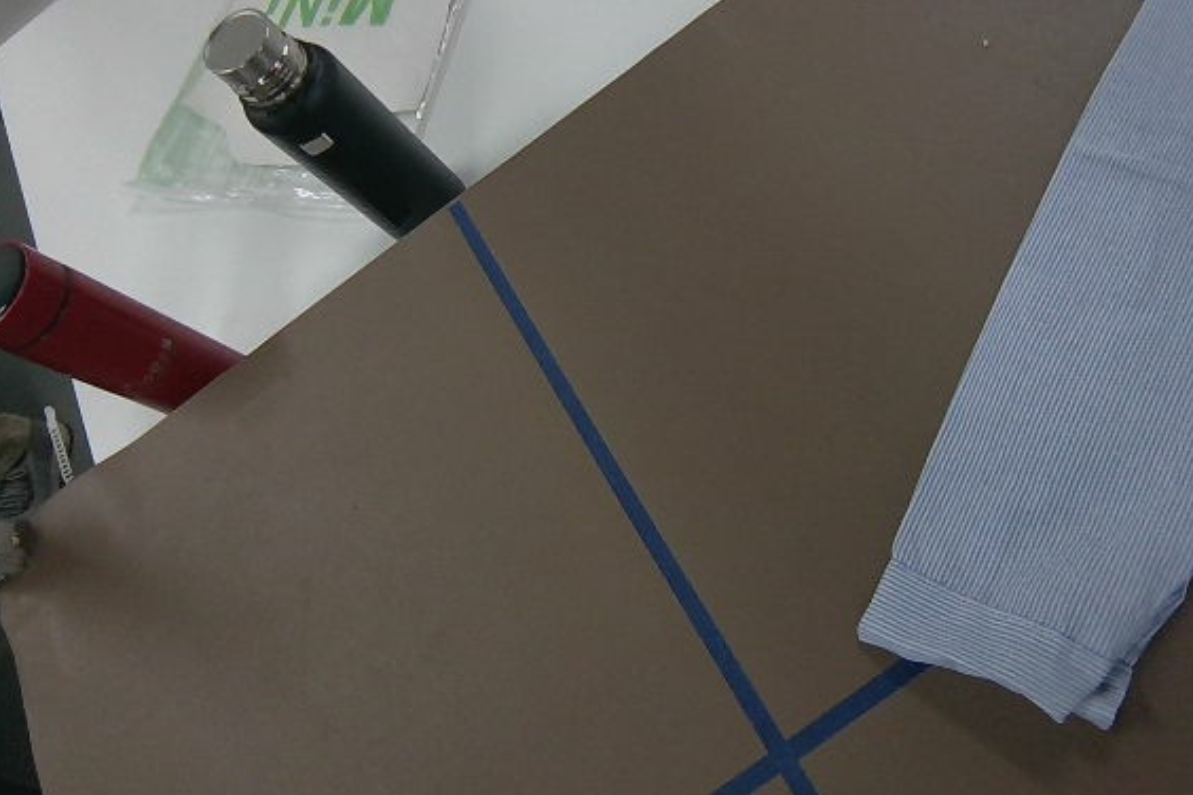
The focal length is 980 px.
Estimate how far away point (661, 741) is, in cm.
48.5
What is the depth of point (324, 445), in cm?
61.9
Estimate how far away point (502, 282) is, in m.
0.62
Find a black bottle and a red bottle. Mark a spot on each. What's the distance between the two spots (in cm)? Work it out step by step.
Black bottle: pixel (307, 102), depth ≈ 61.6 cm
Red bottle: pixel (62, 320), depth ≈ 61.6 cm
Gap across the image ≈ 20.6 cm
Depth gap = 61.6 - 61.6 = 0.0 cm
Total distance = √(gap across the image² + depth gap²) = √(20.6² + 0.0²) = 20.6 cm
